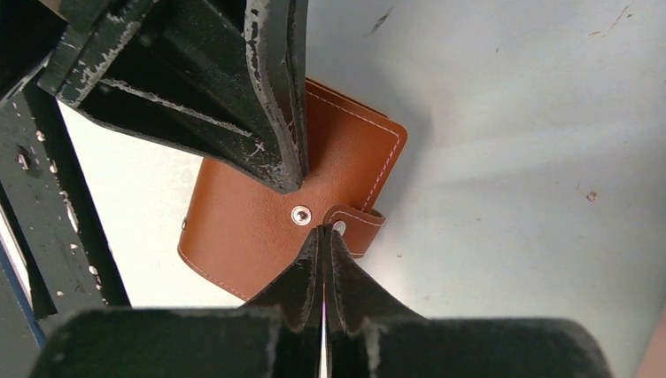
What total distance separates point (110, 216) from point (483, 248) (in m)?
0.198

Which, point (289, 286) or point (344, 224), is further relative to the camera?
point (344, 224)

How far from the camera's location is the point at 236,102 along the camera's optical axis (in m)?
0.110

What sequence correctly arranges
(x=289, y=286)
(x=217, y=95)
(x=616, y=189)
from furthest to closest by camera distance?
(x=616, y=189) → (x=217, y=95) → (x=289, y=286)

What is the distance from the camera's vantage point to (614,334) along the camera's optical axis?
180 millimetres

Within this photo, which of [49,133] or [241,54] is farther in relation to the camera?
[49,133]

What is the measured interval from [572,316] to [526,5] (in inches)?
5.55

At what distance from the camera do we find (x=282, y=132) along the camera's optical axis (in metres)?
0.115

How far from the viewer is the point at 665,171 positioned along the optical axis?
0.156m

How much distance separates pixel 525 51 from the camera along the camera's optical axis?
15.1cm

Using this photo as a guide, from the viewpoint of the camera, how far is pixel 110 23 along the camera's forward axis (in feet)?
0.245

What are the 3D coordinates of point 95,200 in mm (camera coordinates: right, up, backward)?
(-132, -6, -209)

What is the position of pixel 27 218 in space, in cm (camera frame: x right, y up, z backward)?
(-17.9, -1.7, -21.9)

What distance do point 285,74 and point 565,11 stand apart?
116mm

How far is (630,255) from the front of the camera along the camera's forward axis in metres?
0.168

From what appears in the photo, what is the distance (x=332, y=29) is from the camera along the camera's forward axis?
0.160 meters

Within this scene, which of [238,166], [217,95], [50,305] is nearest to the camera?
[217,95]

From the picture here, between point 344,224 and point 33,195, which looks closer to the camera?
point 344,224

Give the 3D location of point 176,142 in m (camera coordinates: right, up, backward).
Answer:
(-0.052, 0.015, -0.125)

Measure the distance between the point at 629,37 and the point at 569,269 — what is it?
9.8 centimetres

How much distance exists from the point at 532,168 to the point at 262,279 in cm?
12.8

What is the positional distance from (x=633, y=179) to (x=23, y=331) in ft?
1.151

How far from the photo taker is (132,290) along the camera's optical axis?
22.4 cm
